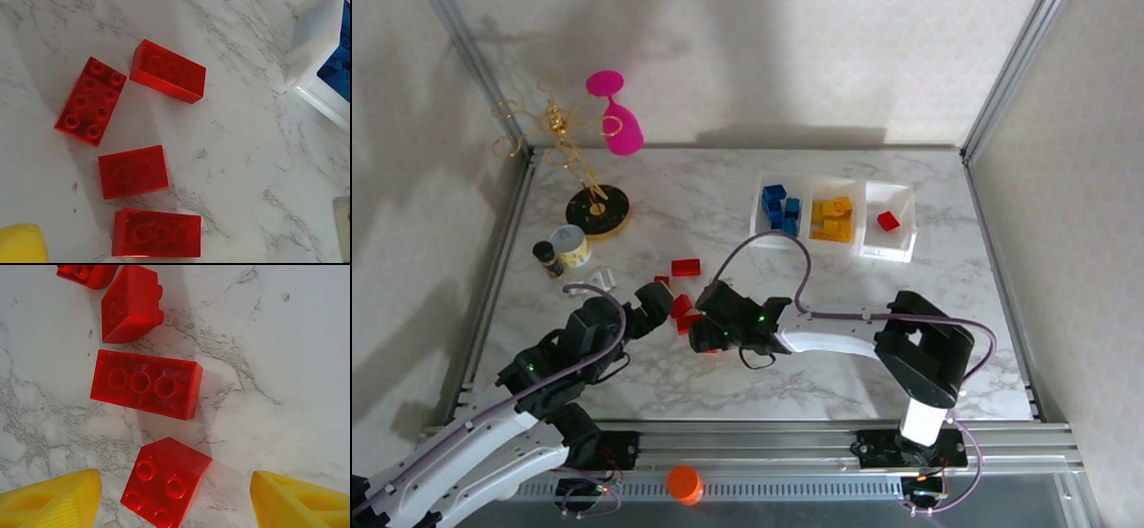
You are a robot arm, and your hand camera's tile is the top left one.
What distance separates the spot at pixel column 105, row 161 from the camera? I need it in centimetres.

26.5 cm

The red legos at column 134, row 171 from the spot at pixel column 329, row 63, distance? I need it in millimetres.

298 mm

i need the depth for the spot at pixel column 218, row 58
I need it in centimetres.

37.0 cm

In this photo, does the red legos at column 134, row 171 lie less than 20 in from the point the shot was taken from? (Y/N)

Y

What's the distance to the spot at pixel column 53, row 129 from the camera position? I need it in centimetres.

26.4 cm

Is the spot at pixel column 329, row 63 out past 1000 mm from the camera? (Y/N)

N

